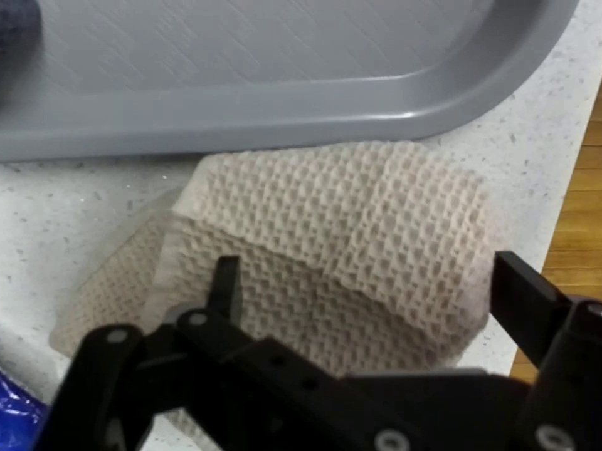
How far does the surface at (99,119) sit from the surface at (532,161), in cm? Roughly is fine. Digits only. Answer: 17
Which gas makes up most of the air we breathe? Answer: Nitrogen
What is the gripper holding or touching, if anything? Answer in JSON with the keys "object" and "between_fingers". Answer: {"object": "beige waffle-textured cloth", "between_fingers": true}
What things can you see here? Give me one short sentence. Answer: I can see a beige textured cloth, a gray tray, a shiny blue item at the edge, a dark object on the tray, a speckled white tabletop, some wooden flooring and a black gripper.
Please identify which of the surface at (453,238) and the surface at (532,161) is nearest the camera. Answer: surface at (453,238)
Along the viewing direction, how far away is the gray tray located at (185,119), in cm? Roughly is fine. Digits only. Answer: 16
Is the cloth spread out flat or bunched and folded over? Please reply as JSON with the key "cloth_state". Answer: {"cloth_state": "bunched and folded over"}
